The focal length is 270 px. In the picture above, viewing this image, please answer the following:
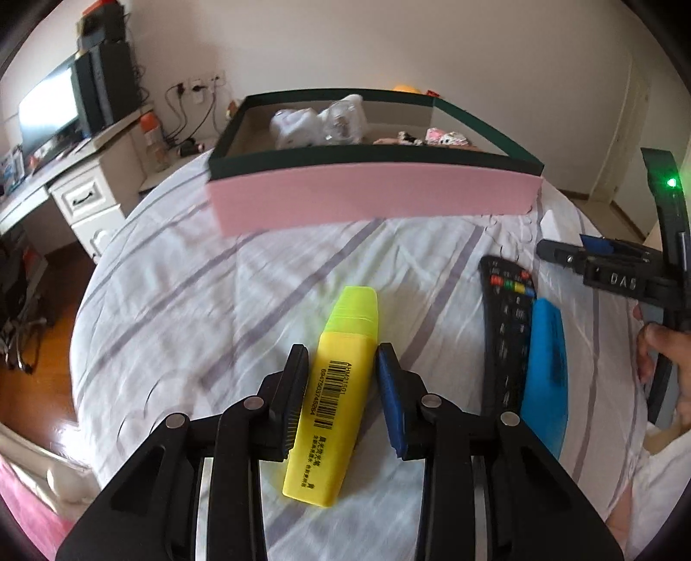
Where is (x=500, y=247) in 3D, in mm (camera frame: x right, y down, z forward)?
(124, -28, 176)

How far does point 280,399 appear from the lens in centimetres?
7.6

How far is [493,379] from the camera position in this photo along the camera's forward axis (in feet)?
0.335

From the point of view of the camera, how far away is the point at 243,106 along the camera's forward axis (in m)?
0.247

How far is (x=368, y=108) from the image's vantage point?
314 mm

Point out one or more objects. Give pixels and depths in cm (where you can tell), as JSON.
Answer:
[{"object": "bedsheet", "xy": [182, 302], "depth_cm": 13.4}, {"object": "monitor", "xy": [45, 115]}, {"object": "wooden floor", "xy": [48, 425]}]

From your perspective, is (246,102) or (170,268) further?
(246,102)

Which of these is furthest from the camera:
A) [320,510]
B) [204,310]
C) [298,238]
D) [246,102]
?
[246,102]

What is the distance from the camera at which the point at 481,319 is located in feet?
0.442

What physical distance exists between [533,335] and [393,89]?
1350mm

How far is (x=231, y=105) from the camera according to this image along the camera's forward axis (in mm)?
884

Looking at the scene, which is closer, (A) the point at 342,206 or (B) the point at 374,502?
(B) the point at 374,502

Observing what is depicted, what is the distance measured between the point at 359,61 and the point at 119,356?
4.364ft

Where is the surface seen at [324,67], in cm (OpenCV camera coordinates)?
(-6.2, -96.1, 89.8)

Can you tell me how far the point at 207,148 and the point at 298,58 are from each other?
0.563 metres

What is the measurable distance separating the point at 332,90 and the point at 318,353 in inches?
13.31

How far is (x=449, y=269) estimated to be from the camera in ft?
0.523

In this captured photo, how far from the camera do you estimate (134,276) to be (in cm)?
14.4
